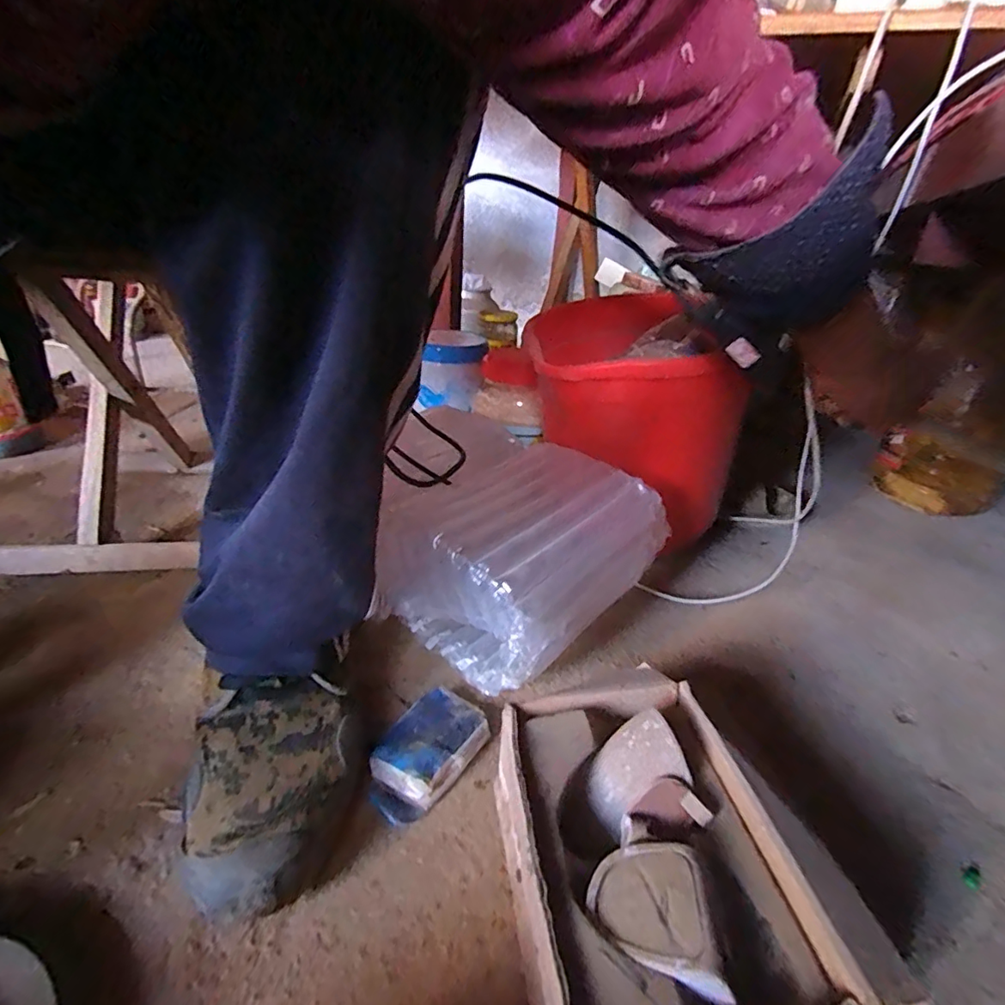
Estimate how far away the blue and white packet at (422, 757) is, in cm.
39.5
